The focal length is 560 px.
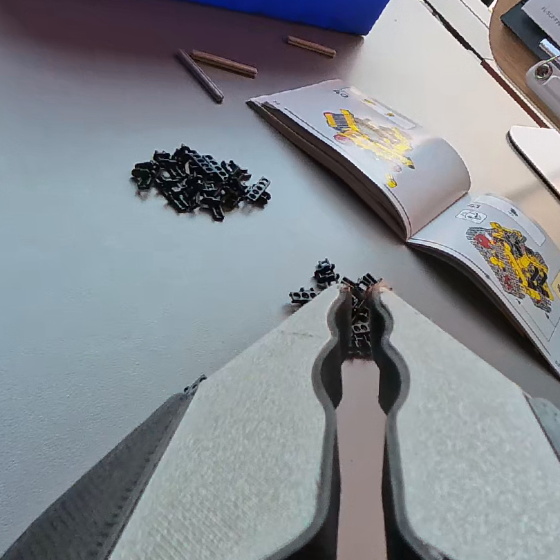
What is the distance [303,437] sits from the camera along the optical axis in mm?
85

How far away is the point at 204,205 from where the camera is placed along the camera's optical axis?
0.862ft

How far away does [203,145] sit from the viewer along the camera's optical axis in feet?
0.962

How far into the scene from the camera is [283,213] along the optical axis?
282mm

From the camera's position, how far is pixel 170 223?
0.811 feet

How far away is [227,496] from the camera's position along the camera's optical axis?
7.6 centimetres

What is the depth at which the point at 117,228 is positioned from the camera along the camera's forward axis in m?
0.234

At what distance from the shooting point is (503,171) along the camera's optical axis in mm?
427

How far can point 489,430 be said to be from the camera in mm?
82

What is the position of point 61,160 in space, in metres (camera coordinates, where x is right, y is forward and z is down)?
(-0.084, 0.248, -0.045)
